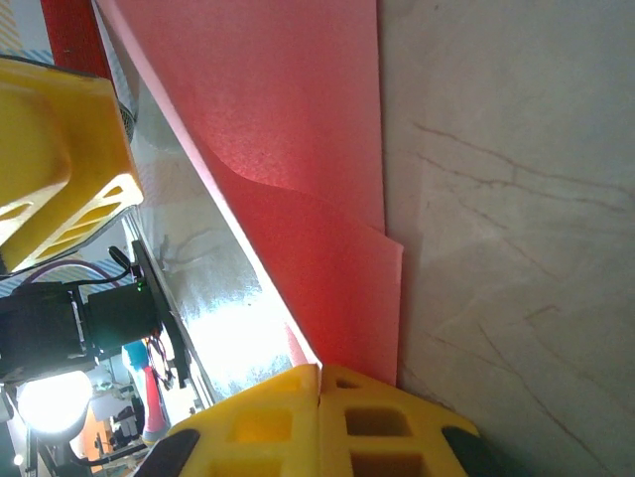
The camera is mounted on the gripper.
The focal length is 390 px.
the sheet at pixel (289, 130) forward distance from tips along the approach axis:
11 millimetres
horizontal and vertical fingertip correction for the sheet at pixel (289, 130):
left by 6 millimetres, then up by 58 millimetres
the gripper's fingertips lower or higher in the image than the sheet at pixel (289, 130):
lower
